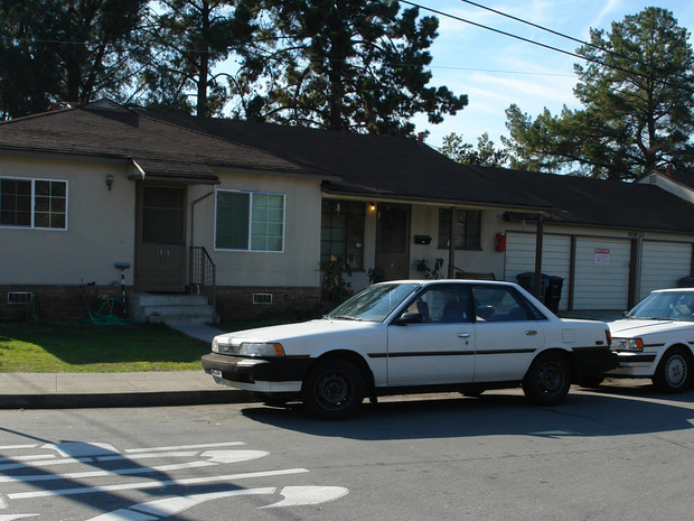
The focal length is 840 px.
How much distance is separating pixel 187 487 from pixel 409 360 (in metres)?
3.66

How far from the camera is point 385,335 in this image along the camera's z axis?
9338 millimetres

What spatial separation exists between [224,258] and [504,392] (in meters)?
8.82

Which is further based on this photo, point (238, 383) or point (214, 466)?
point (238, 383)

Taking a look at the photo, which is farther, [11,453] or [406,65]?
[406,65]

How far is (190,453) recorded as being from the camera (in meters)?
7.56

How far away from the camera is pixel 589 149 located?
45193 mm

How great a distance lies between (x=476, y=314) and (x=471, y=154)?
1635 inches

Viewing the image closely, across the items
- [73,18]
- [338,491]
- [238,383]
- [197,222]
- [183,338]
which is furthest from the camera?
[73,18]

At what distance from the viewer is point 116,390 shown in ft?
34.4

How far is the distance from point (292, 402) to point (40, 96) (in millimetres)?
23904

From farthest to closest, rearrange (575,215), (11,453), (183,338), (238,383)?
1. (575,215)
2. (183,338)
3. (238,383)
4. (11,453)

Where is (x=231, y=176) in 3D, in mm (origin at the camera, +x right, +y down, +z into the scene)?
(-2527, -1843, 18801)

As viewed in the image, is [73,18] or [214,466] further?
[73,18]

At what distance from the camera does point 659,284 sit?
26.9 meters

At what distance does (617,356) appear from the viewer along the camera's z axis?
36.8 ft

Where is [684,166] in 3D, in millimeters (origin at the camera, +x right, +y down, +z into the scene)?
(18745, -5233, 45386)

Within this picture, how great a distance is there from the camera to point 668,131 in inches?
1765

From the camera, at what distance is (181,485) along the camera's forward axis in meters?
6.41

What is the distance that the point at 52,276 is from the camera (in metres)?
17.2

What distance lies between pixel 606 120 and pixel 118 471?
42434mm

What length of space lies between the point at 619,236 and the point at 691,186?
285 inches

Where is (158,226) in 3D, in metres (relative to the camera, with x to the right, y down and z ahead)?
(-4.05, -0.72, 18.55)
